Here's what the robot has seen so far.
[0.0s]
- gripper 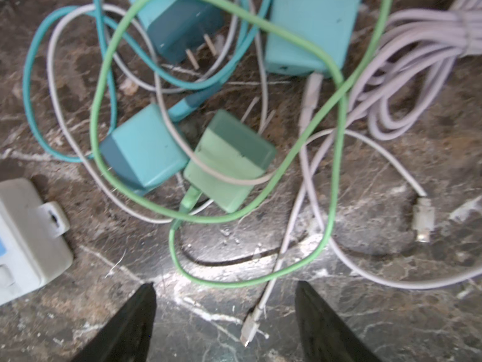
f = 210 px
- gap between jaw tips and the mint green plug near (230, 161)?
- 0.062m.
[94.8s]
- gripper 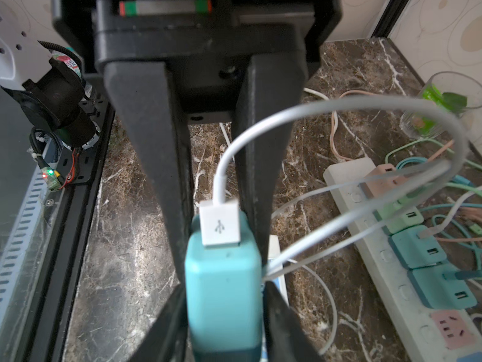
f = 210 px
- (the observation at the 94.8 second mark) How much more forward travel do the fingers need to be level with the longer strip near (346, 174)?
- 0.245m.
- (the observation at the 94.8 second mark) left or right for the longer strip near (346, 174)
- Right.
